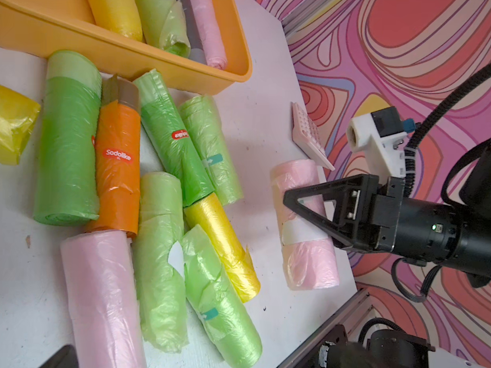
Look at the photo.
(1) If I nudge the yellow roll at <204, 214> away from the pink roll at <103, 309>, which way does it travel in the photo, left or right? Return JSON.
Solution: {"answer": "right"}
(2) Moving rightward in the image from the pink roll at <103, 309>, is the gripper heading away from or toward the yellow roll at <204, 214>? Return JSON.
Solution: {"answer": "toward"}
